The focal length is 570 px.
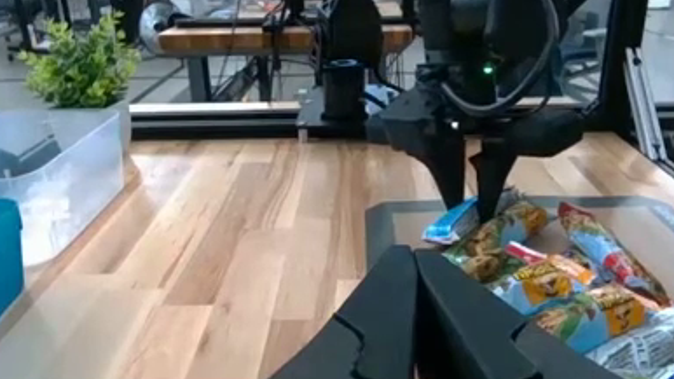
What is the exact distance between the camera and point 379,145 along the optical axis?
2.402 ft

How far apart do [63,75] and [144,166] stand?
133 millimetres

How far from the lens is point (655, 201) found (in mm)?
547

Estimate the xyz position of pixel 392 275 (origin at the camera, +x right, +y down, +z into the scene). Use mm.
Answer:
(9, 13, 89)

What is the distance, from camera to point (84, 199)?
1.774 feet

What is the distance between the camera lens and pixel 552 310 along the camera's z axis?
1.098ft

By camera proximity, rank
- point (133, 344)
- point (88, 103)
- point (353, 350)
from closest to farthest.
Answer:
1. point (353, 350)
2. point (133, 344)
3. point (88, 103)

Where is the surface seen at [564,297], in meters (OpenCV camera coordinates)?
(0.141, 0.067, 0.343)

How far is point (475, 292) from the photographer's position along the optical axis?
82 millimetres

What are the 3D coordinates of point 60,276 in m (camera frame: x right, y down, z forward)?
(-0.222, 0.070, 0.468)

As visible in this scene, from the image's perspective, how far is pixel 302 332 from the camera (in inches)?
15.34

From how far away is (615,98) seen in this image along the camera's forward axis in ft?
2.280

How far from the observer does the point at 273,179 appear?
646mm

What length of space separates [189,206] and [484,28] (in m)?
0.348

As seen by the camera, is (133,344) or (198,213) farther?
(198,213)

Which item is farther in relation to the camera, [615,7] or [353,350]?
[615,7]

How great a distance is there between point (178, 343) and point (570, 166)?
469mm

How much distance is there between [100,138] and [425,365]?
53.9 centimetres

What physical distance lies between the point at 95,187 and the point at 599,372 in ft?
1.868

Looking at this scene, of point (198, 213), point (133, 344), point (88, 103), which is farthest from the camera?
point (88, 103)

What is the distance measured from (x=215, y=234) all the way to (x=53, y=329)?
0.161 meters

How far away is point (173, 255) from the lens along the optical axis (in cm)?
49.3

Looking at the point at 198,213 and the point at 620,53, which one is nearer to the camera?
the point at 198,213
